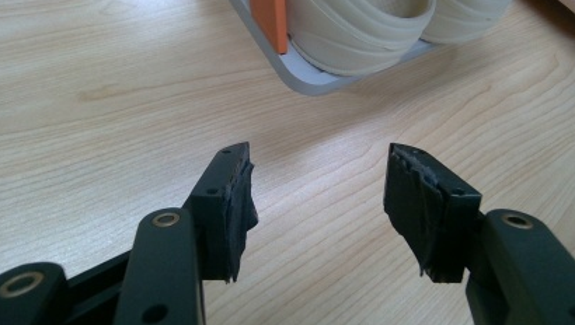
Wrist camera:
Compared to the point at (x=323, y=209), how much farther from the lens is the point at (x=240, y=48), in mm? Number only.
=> 29
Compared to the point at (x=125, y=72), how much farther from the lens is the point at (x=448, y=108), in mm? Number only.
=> 71
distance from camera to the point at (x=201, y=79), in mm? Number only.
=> 189
